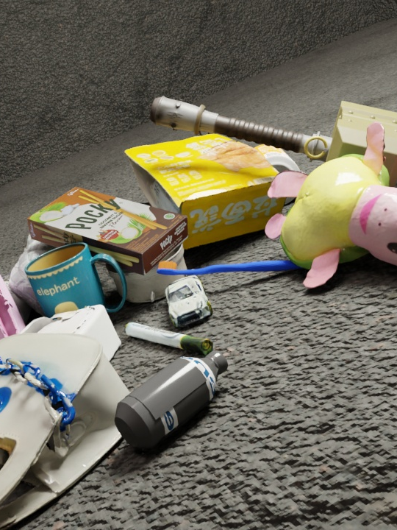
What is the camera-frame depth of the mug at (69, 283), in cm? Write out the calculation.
Edge pixels: (27, 278), (125, 278)
Actual size across the line of sight ≈ 12.1 cm
Size in pixels = 125 − 27 = 98 px
Focal length ≈ 670 px
Distance = focal length × actual size ÷ size in pixels = 670 × 12.1 ÷ 98 = 82.7 cm
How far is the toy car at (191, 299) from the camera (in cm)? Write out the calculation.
Edge pixels: (177, 280), (196, 323)
Actual size across the line of sight ≈ 5.4 cm
Size in pixels = √((196 − 177)² + (323 − 280)²) = 47 px
Distance = focal length × actual size ÷ size in pixels = 670 × 5.4 ÷ 47 = 77.0 cm
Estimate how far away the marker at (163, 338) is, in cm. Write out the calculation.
Edge pixels: (125, 329), (213, 348)
Actual size across the line of sight ≈ 9.6 cm
Size in pixels = √((213 − 125)² + (348 − 329)²) = 90 px
Distance = focal length × actual size ÷ size in pixels = 670 × 9.6 ÷ 90 = 71.5 cm
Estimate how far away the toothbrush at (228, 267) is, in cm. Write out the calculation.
Edge pixels: (157, 271), (295, 264)
Actual size across the line of sight ≈ 16.3 cm
Size in pixels = √((295 − 157)² + (271 − 264)²) = 138 px
Distance = focal length × actual size ÷ size in pixels = 670 × 16.3 ÷ 138 = 79.1 cm
